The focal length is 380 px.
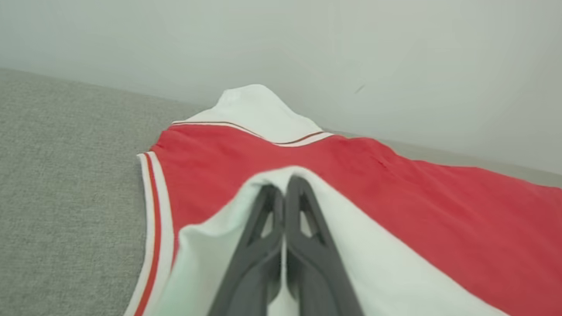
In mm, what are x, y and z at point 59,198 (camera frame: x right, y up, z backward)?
(-125, -23, -208)

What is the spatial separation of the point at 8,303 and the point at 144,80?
0.369 metres

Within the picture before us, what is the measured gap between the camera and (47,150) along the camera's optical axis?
236 mm

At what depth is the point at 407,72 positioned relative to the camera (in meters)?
0.562

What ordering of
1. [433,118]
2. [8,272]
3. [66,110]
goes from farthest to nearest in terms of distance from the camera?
1. [433,118]
2. [66,110]
3. [8,272]

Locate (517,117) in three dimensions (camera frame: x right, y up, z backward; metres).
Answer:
(0.413, 0.071, -0.649)

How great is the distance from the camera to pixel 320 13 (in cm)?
48.9

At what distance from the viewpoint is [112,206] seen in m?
0.216

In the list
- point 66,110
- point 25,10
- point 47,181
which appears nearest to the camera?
point 47,181

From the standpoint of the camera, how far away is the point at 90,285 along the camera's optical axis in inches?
6.78

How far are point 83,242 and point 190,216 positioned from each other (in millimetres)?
60

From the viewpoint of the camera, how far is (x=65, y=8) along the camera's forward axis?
0.412 meters

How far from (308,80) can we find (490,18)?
0.904 feet

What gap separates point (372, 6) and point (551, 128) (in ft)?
1.460

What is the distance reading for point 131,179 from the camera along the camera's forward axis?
0.793 feet

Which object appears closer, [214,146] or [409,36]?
[214,146]

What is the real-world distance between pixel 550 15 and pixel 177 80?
0.546 meters

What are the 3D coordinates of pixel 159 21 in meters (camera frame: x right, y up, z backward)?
(-0.142, 0.161, -0.446)

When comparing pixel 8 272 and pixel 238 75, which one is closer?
pixel 8 272

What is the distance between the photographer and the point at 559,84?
624 millimetres

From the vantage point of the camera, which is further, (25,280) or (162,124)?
(162,124)

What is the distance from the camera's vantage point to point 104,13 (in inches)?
16.81

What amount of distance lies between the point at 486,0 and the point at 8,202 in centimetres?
59.4
